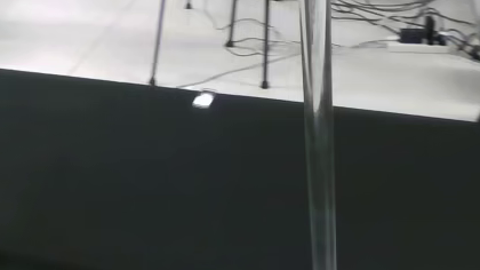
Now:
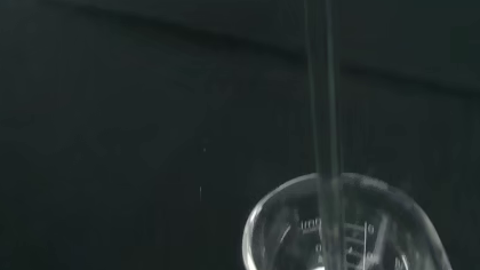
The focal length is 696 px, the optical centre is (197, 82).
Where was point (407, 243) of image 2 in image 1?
out of view
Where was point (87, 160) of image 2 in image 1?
out of view
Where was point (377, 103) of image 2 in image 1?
out of view
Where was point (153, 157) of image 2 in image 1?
out of view
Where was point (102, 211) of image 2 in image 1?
out of view
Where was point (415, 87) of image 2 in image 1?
out of view
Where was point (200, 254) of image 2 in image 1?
out of view
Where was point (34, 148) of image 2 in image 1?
out of view
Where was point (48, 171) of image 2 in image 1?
out of view
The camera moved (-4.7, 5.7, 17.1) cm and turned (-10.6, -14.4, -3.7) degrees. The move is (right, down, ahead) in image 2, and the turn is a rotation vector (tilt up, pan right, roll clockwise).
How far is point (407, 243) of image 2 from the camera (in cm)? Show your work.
Same point in image 1: out of view, so can't triangulate
Depth by eye ≈ 25.8 cm
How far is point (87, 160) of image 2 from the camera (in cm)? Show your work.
Same point in image 1: out of view, so can't triangulate
Depth by eye ≈ 43.1 cm
